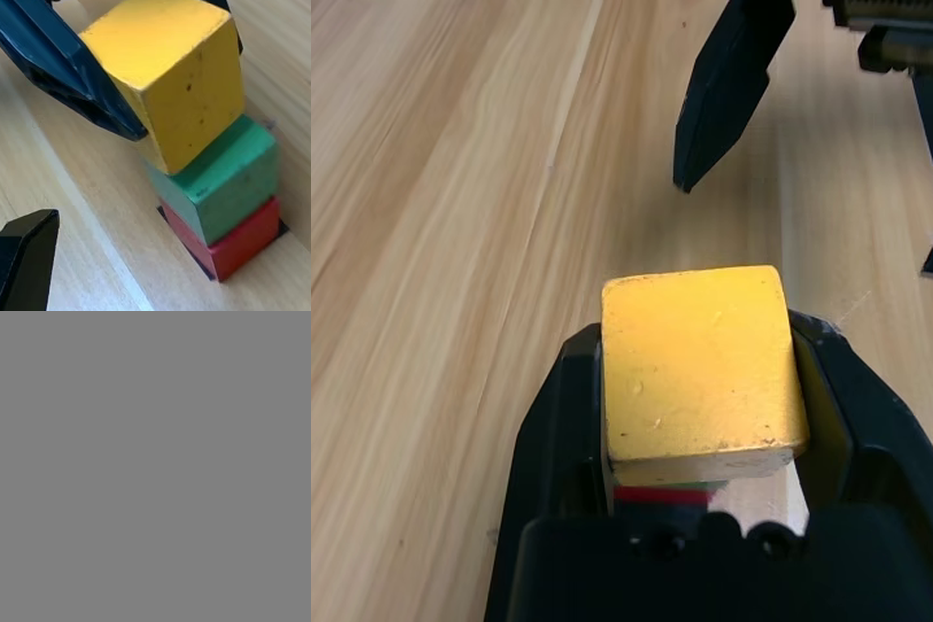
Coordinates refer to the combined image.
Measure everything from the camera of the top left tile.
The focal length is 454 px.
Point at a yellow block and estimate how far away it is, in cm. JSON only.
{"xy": [167, 68], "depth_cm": 13.4}
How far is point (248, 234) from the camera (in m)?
0.207
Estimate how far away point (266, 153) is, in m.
0.170
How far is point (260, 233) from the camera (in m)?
0.214
